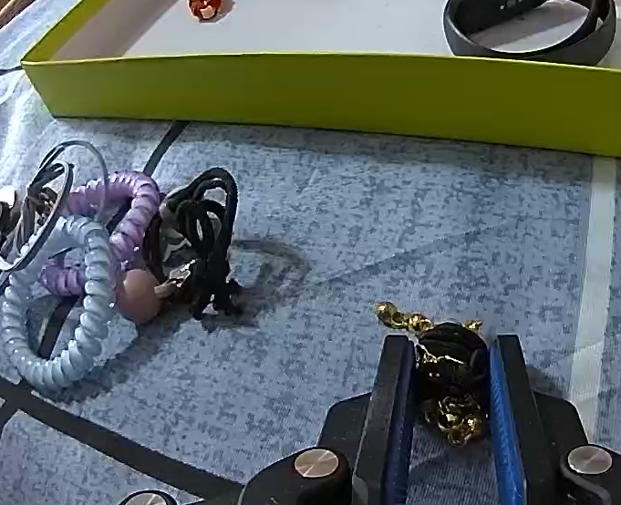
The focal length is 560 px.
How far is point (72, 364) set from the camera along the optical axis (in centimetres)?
14.6

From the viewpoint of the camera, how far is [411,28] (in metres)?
0.21

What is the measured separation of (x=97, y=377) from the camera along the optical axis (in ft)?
0.50

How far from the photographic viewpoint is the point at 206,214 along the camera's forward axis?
0.493ft

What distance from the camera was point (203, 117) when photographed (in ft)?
0.66

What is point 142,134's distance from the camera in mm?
217

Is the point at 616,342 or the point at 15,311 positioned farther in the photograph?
the point at 15,311

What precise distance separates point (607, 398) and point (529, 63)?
0.280 ft

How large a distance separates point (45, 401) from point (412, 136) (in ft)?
0.46

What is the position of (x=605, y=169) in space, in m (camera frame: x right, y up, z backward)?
(0.084, 0.024, -0.143)

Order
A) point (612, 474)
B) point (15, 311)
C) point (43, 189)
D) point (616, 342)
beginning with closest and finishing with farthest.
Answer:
point (612, 474) < point (616, 342) < point (15, 311) < point (43, 189)

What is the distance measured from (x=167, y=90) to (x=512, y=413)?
0.17 metres

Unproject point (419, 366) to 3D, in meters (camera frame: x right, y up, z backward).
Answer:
(0.023, -0.025, -0.118)

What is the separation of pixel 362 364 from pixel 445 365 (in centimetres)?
2.3

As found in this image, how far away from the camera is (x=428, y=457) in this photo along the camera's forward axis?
0.372ft

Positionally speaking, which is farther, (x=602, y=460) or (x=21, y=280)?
(x=21, y=280)

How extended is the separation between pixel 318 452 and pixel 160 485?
6.4 cm

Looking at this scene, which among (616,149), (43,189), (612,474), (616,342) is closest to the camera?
(612,474)

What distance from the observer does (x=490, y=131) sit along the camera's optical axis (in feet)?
0.51

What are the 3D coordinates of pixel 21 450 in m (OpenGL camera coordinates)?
(-0.088, -0.057, -0.142)

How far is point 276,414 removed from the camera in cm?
13.1

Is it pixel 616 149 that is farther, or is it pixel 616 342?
pixel 616 149

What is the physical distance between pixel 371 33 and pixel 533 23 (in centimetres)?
6.4
